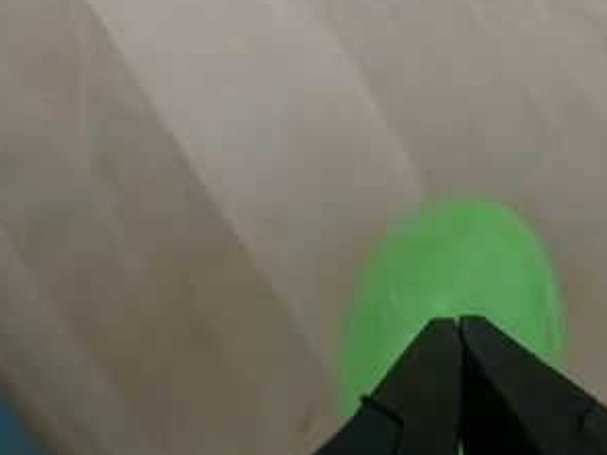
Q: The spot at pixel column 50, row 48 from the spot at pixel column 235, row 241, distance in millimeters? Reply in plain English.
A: Around 63 millimetres.
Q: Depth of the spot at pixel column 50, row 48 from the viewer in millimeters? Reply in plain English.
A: Close to 167 millimetres.
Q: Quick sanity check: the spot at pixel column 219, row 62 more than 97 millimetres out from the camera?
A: yes
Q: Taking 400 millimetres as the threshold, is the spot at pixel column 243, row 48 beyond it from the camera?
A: no
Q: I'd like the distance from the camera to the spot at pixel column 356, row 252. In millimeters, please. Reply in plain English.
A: The camera is 169 millimetres from the spot at pixel column 356, row 252.
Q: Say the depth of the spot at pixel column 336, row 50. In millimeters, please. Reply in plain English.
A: Maybe 165 millimetres.
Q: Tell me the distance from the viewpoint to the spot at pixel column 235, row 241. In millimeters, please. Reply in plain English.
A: Close to 170 millimetres.
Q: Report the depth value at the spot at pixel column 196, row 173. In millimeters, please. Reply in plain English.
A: 169 millimetres.
